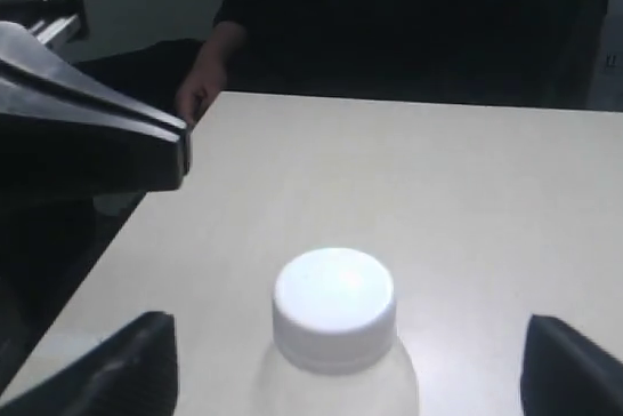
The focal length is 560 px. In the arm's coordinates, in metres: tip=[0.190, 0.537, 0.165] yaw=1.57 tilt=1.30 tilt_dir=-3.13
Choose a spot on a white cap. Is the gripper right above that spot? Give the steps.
White cap: pixel (334, 295)
Spot straight below the gripper: below the picture
Offset right in the picture: about -0.006 m
Offset up in the picture: about 0.042 m
Picture right, in the arm's axes = (cos(yaw), sin(yaw)) = (cos(1.57), sin(1.57)) = (0.001, 1.000)
Picture up, in the arm's axes = (-sin(yaw), cos(yaw)) = (-1.000, 0.001)
Move = offset right * picture right + offset up * picture up = -0.006 * (0.001, 1.000) + 0.042 * (-1.000, 0.001) = (-0.042, -0.006) m
Goal = tip + move = (0.190, 0.537) + (-0.042, -0.006) = (0.148, 0.531) m
Distance to move = sqrt((-0.042)^2 + (-0.006)^2) = 0.042 m
Lined up (within 0.02 m)? 0.042 >= 0.02, so no
